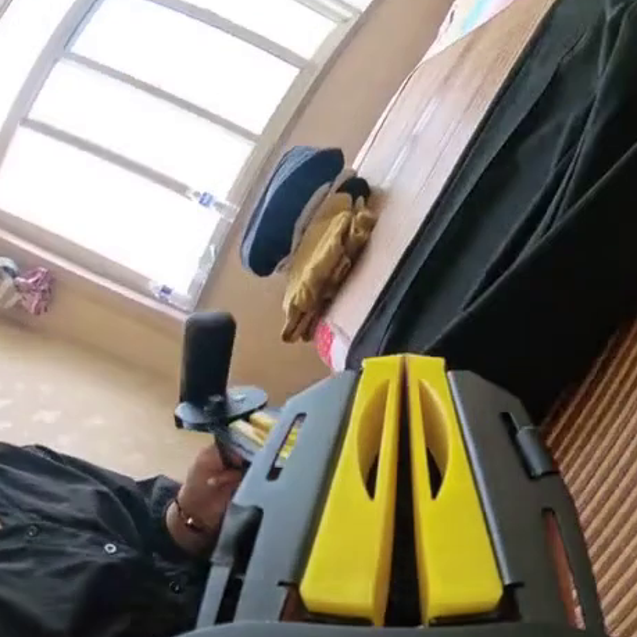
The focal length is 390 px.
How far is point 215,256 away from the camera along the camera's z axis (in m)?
1.86

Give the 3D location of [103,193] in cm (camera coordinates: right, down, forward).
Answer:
(-112.8, -65.7, 186.0)

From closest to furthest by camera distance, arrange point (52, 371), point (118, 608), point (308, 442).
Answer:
1. point (308, 442)
2. point (118, 608)
3. point (52, 371)

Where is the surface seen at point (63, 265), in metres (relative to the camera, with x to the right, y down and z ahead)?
(-1.271, -0.286, 1.748)

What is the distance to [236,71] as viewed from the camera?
1814mm

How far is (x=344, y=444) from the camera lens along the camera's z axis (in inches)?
3.39

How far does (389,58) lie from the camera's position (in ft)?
5.43

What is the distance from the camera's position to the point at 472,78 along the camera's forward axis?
0.66 metres

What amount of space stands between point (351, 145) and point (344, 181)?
955 mm

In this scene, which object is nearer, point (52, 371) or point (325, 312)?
point (325, 312)

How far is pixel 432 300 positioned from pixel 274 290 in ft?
5.05

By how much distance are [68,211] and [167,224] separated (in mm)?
565

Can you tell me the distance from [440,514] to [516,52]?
72.7 cm

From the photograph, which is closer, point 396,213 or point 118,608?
point 118,608

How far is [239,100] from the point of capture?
1.85m

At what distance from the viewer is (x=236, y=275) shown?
1877mm

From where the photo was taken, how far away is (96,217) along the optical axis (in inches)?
73.99

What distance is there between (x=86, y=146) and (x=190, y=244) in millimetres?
792

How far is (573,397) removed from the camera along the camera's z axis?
20.6cm

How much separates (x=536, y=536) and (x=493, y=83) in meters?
0.70

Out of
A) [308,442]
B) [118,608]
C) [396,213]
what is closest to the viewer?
[308,442]

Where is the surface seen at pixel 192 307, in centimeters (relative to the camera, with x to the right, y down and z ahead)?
(-62.8, -6.3, 191.4)
